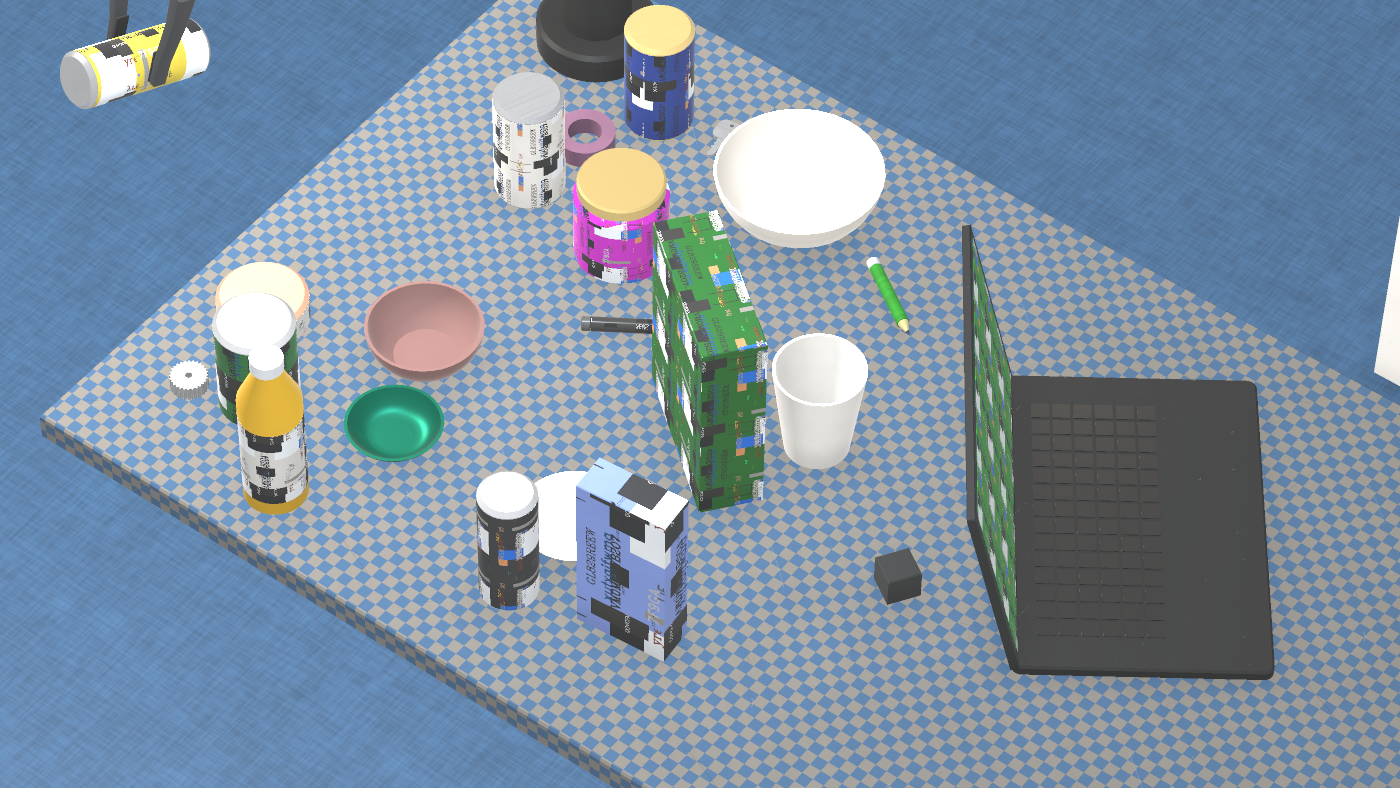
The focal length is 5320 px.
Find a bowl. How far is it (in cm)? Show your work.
Pixel: (424, 330)
Edge pixels: (364, 331), (483, 331)
Size in the image = 483 − 364 = 119 px
Physical size ≈ 10.7 cm
Distance = focal length × physical size / size in the image = 5320 × 10.7 / 119 = 478.4 cm
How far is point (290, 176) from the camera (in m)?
6.24
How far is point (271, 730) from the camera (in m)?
5.71
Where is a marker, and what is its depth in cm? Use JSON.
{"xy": [888, 293], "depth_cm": 485.1}
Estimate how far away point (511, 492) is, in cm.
453.3
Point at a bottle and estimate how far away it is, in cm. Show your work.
Pixel: (271, 435)
Edge pixels: (238, 432), (304, 426)
Size in the image = √((304 − 238)² + (432 − 426)²) = 66 px
Physical size ≈ 5.8 cm
Distance = focal length × physical size / size in the image = 5320 × 5.8 / 66 = 467.5 cm
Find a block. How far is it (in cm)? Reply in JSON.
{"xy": [897, 576], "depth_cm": 461.0}
